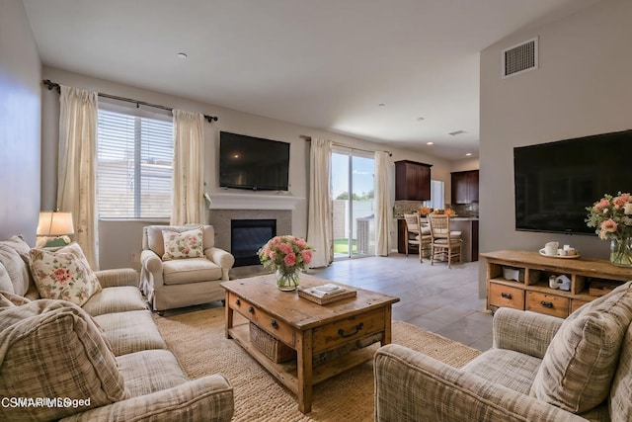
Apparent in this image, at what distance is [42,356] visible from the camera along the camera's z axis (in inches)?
27.1

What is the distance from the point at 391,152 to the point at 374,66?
4.25 m

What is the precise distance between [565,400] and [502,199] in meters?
2.58

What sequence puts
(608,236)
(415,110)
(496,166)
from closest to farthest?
(608,236) < (496,166) < (415,110)

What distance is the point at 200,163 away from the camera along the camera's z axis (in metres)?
4.32

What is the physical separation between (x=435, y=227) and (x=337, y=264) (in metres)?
2.07

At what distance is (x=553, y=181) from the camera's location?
2660 millimetres

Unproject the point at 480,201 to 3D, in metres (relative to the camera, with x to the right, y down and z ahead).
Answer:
(1.73, -0.10, 3.16)

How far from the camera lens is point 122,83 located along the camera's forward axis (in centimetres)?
379

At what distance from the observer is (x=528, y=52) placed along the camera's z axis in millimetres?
2791

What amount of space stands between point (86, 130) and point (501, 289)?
480 cm

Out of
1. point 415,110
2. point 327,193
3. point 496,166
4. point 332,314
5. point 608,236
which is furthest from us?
point 327,193

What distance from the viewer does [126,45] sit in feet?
9.63

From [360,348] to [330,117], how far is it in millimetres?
4045

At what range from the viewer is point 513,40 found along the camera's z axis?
112 inches

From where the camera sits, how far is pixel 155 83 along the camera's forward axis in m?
3.77

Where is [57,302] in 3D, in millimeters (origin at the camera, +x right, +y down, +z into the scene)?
(-714, 254, 828)

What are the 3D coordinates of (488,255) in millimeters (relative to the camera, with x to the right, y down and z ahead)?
(1629, 420, 2832)

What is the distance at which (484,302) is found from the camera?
10.3ft

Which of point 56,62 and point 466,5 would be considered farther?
point 56,62

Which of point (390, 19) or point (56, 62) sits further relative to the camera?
point (56, 62)

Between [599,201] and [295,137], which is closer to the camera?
[599,201]

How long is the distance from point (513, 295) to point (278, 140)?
4066mm
